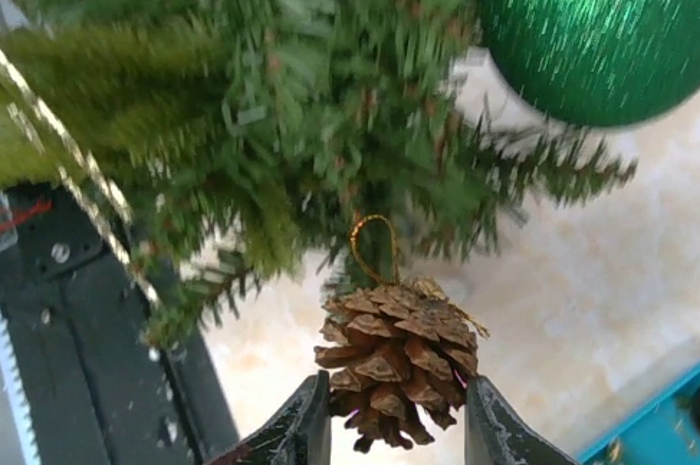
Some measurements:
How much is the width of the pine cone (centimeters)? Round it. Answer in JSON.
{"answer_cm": 3}
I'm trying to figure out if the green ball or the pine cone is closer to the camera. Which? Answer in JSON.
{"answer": "pine cone"}
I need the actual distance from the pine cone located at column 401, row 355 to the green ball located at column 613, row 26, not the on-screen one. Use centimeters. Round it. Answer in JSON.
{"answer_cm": 10}
